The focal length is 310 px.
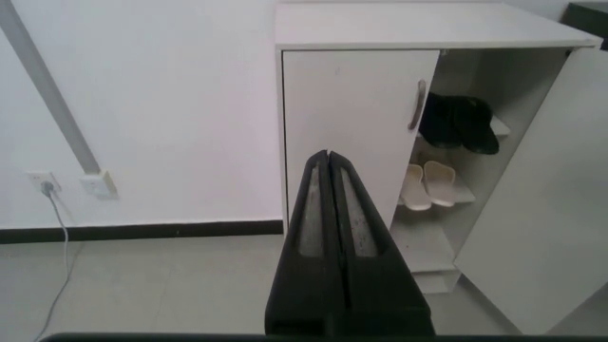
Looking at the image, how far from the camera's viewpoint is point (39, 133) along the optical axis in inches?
34.30

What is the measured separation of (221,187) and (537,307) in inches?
35.79

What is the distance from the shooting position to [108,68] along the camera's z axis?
76.3cm

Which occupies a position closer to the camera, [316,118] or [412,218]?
[316,118]

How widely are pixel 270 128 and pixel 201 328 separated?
2.079 feet

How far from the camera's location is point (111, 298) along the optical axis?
3.304 ft

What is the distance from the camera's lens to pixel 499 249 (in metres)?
0.771

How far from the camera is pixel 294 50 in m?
0.467

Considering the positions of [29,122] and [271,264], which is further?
[271,264]

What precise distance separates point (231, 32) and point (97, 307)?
93.2 centimetres

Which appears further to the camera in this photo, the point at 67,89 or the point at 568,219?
the point at 67,89

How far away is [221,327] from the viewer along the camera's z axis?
0.944 metres

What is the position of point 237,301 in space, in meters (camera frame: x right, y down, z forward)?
(-0.207, 0.408, 1.001)

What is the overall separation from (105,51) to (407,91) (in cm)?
69.3

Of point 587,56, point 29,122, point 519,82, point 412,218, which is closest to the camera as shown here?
point 587,56

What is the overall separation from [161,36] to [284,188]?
462 millimetres

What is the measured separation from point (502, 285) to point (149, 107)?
1.030 meters

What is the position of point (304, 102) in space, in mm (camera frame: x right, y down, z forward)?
(3, -121, 523)

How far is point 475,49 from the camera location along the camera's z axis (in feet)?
2.585

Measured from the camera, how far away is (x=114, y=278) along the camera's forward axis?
3.476 feet

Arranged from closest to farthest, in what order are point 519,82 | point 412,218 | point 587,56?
point 587,56 → point 519,82 → point 412,218

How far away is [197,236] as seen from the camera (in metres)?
1.162

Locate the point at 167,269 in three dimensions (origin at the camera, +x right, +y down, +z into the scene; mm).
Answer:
(-467, 328, 1079)
